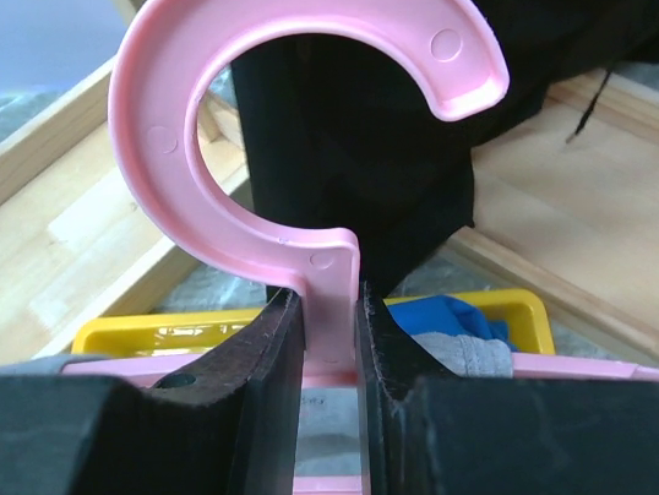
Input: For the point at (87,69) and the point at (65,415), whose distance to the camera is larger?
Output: point at (87,69)
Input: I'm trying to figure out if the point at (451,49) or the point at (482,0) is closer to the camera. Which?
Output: point at (451,49)
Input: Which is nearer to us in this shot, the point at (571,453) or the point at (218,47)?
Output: point at (571,453)
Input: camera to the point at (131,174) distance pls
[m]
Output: 0.098
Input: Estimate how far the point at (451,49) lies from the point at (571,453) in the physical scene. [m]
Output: 0.079
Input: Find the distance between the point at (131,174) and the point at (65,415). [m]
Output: 0.073
